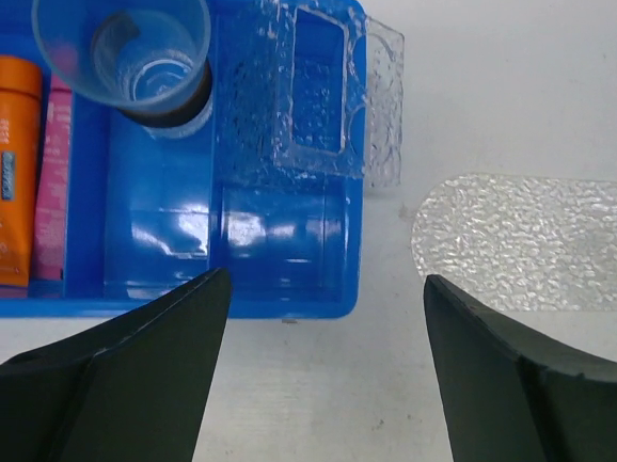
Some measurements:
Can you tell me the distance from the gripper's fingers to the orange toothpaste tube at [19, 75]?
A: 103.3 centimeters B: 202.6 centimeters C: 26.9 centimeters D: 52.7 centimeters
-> C
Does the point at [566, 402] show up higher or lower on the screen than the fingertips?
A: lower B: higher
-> A
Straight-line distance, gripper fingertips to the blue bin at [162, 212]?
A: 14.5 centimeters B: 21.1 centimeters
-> B
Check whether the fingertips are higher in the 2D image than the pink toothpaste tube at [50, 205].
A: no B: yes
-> A
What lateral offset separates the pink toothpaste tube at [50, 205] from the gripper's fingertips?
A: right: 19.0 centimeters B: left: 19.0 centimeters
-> B
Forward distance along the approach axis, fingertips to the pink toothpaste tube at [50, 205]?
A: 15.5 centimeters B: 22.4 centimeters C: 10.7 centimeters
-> C
